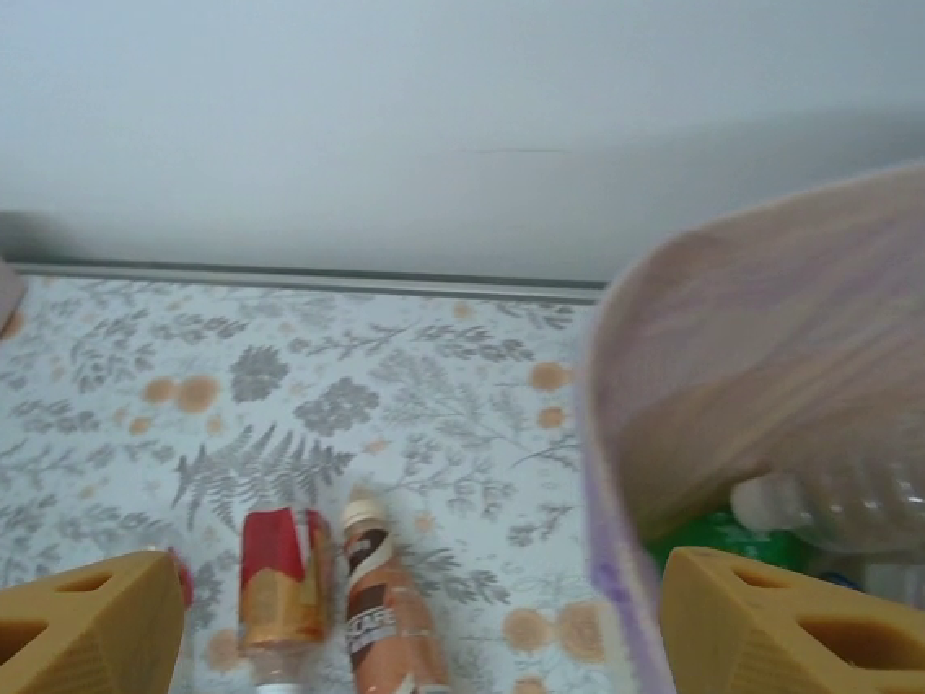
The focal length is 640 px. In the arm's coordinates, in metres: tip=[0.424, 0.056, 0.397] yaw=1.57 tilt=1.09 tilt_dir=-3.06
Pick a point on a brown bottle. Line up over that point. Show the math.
Brown bottle: pixel (391, 636)
Spot straight below the gripper: below the image
Gap right in the image ≈ -0.070 m
Gap up in the image ≈ 0.060 m
Image right, in the arm's axes = (cos(yaw), sin(yaw)) = (cos(1.57), sin(1.57)) = (0.001, 1.000)
Image up, in the arm's axes = (-sin(yaw), cos(yaw)) = (-1.000, 0.001)
Move = gap right * image right + gap up * image up = -0.070 * (0.001, 1.000) + 0.060 * (-1.000, 0.001) = (-0.060, -0.070) m
New position = tip + move = (0.424, 0.056) + (-0.060, -0.070) = (0.364, -0.014) m
Distance to move = sqrt((-0.060)^2 + (-0.070)^2) = 0.092 m
Lined up before moving (within 0.02 m)? 0.092 >= 0.02, so no
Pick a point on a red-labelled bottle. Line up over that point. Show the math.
Red-labelled bottle: pixel (285, 587)
Spot straight below the gripper: below the image
Gap right in the image ≈ -0.142 m
Gap up in the image ≈ 0.093 m
Image right, in the arm's axes = (cos(yaw), sin(yaw)) = (cos(1.57), sin(1.57)) = (0.001, 1.000)
Image up, in the arm's axes = (-sin(yaw), cos(yaw)) = (-1.000, 0.001)
Move = gap right * image right + gap up * image up = -0.142 * (0.001, 1.000) + 0.093 * (-1.000, 0.001) = (-0.093, -0.142) m
New position = tip + move = (0.424, 0.056) + (-0.093, -0.142) = (0.331, -0.086) m
Distance to move = sqrt((-0.093)^2 + (-0.142)^2) = 0.170 m
Lined up before moving (within 0.02 m)? 0.170 >= 0.02, so no
